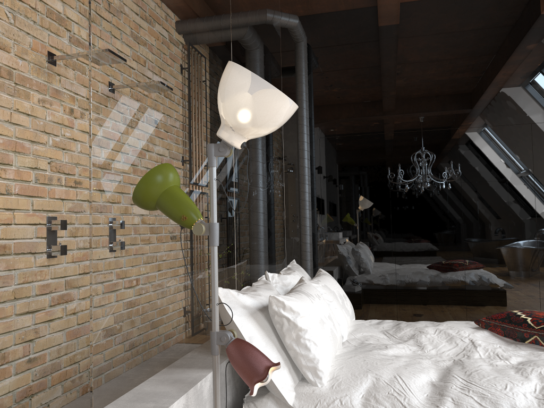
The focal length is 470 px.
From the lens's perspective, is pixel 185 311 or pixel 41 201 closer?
pixel 185 311

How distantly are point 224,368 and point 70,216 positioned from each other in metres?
1.59

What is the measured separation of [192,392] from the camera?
167cm

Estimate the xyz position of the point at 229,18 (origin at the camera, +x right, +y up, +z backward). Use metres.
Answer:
(-0.26, 1.13, -2.88)

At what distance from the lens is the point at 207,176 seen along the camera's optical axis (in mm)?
2430

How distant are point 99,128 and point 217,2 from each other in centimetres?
147

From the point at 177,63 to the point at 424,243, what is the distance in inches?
136

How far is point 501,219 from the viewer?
4601mm

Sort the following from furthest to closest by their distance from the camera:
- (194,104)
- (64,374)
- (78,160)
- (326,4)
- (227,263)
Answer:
(326,4), (78,160), (64,374), (227,263), (194,104)

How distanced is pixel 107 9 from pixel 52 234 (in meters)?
1.66

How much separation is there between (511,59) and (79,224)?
4236mm

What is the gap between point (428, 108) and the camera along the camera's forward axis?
481 cm

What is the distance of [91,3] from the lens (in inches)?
59.5

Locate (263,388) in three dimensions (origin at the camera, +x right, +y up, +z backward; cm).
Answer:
(-4, -81, -208)

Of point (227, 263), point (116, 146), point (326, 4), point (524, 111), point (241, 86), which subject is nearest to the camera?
point (241, 86)

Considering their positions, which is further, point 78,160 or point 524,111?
point 524,111

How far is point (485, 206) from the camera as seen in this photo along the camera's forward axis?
4640 millimetres

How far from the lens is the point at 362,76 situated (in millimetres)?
4983

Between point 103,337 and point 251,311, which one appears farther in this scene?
point 251,311

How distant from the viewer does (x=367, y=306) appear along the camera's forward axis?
488 centimetres

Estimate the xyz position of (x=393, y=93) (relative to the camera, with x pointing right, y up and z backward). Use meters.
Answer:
(1.26, 1.15, -4.90)

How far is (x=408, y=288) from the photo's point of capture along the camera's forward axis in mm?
4786

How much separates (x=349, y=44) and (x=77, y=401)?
13.6 ft
